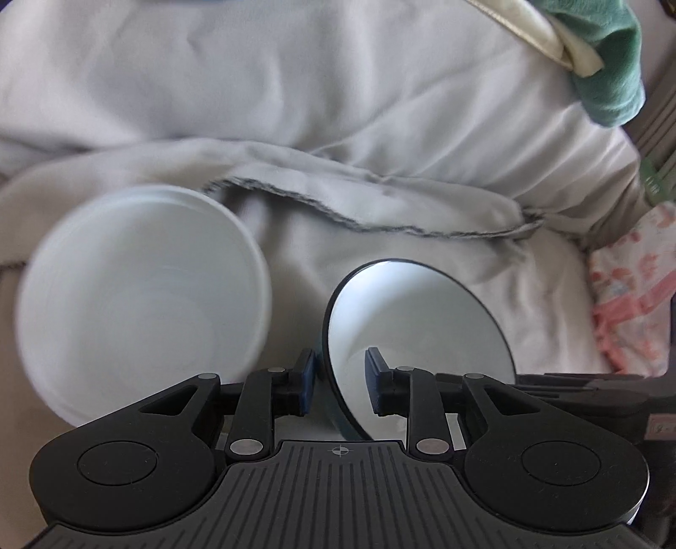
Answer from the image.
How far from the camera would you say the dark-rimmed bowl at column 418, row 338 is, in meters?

About 0.202 meters

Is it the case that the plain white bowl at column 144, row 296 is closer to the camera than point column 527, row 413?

No

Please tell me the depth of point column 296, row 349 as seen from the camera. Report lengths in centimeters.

About 22.6 centimeters

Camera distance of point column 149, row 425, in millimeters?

About 61 millimeters

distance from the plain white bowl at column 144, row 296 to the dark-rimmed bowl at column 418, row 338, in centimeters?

About 20.3 centimeters

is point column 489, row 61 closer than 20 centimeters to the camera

No

